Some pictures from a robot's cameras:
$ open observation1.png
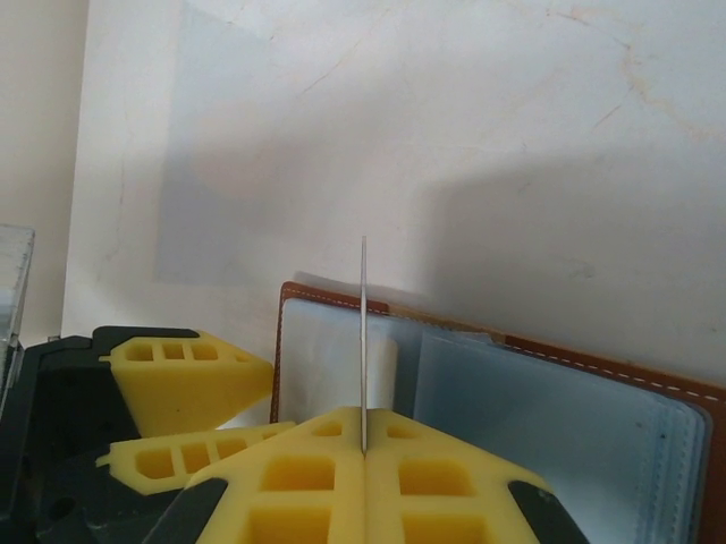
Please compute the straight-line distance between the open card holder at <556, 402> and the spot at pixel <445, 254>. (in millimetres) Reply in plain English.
Around 53 mm, point to point.
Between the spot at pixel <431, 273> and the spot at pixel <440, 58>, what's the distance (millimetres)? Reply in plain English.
My estimate is 68 mm.
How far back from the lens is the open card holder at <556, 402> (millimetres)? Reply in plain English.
Roughly 101 mm.
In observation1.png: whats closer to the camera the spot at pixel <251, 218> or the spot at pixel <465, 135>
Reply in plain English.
The spot at pixel <465, 135>.
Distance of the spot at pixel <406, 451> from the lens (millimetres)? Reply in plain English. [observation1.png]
Approximately 72 mm.
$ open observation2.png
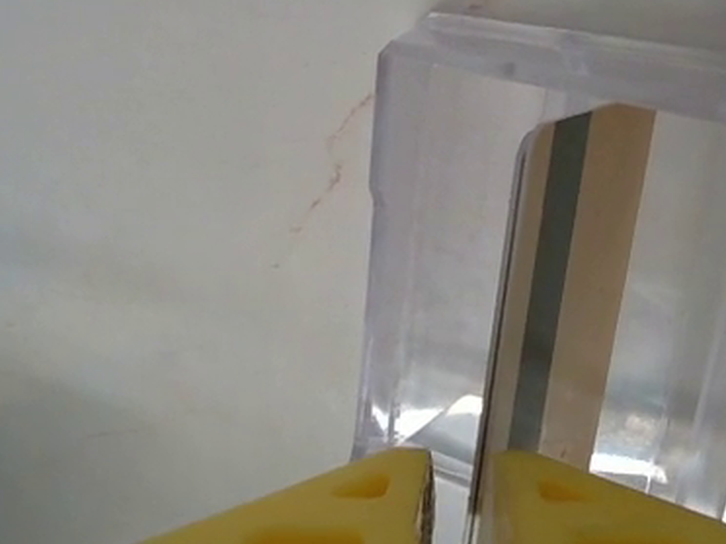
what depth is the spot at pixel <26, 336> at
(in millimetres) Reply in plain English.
Approximately 266 mm.
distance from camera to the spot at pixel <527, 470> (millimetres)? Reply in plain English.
It's about 83 mm away.
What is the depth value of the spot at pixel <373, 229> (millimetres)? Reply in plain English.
Close to 180 mm.
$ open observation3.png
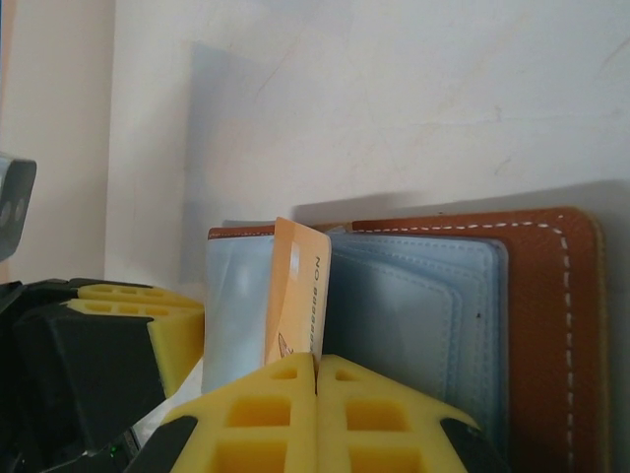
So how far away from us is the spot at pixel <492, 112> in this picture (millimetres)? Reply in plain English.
It's 76 mm away.
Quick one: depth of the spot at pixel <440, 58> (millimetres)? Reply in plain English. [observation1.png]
The depth is 140 mm.
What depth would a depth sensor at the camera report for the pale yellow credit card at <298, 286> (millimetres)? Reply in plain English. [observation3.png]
Approximately 106 mm.
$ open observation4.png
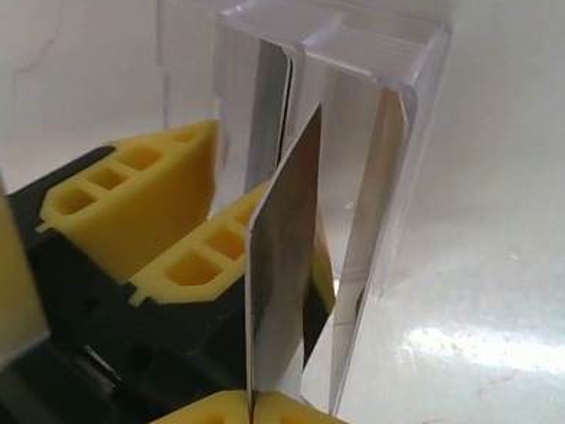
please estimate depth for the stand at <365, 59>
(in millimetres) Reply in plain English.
Close to 176 mm.
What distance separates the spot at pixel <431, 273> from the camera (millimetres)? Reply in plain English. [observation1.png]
139 mm.
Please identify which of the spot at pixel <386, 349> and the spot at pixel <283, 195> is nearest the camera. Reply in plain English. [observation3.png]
Closer: the spot at pixel <386, 349>
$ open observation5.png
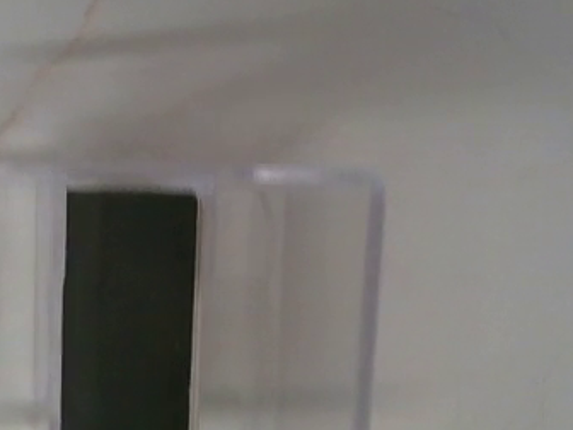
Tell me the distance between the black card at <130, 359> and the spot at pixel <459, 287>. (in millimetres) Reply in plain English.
It comes to 97 mm.
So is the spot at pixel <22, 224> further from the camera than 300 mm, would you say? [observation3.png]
No
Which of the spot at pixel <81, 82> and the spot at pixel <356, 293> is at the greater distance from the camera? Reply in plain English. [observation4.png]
the spot at pixel <81, 82>
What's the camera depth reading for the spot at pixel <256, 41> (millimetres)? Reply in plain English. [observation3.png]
I'd say 164 mm.
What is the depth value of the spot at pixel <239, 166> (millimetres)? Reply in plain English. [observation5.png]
Depth: 195 mm.
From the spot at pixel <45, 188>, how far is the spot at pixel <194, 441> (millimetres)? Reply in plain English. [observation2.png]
Estimated: 88 mm.
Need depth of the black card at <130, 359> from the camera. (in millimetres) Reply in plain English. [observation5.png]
I'd say 160 mm.
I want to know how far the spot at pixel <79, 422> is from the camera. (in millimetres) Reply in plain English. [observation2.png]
265 mm, roughly.
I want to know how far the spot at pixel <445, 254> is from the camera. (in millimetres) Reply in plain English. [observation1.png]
Its depth is about 135 mm.
